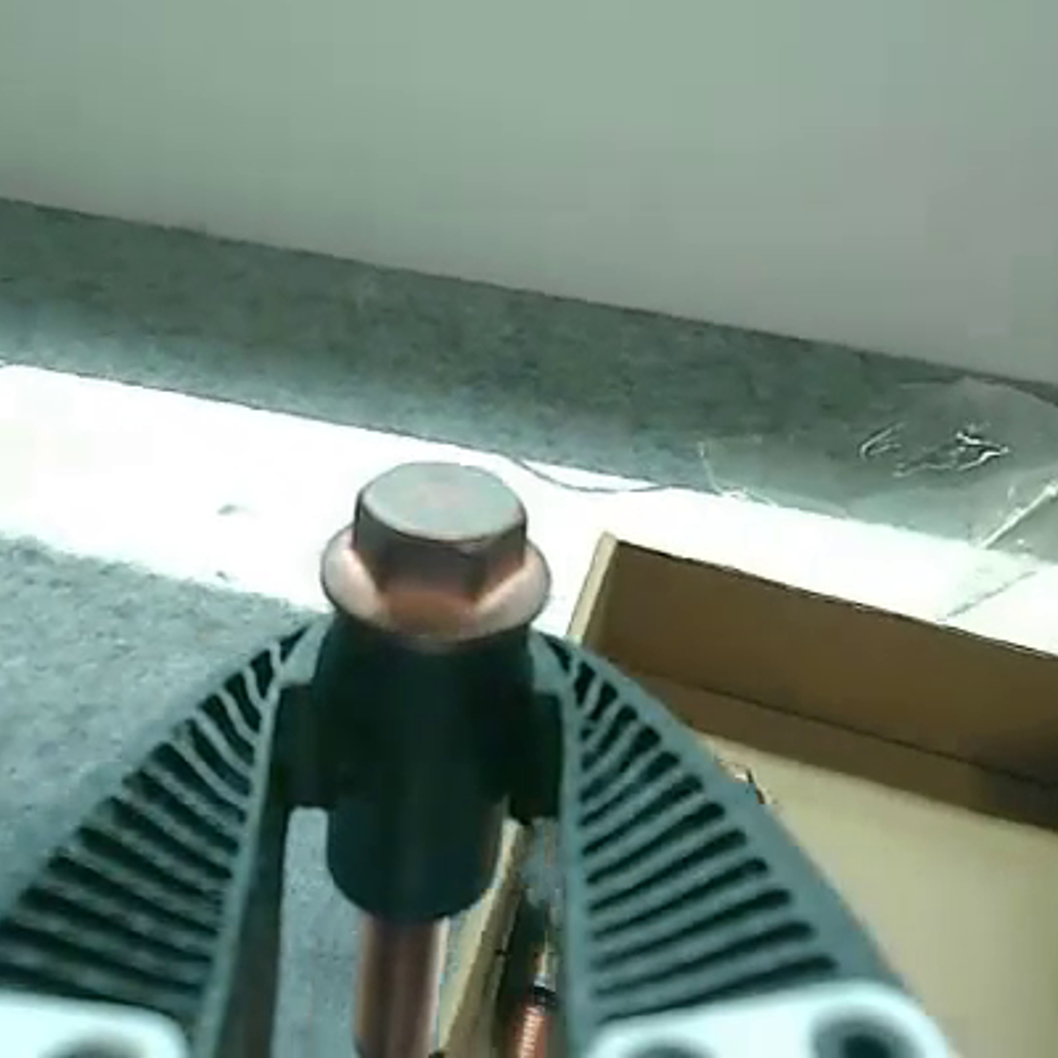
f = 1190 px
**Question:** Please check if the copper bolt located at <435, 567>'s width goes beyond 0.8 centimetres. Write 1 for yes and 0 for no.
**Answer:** 1

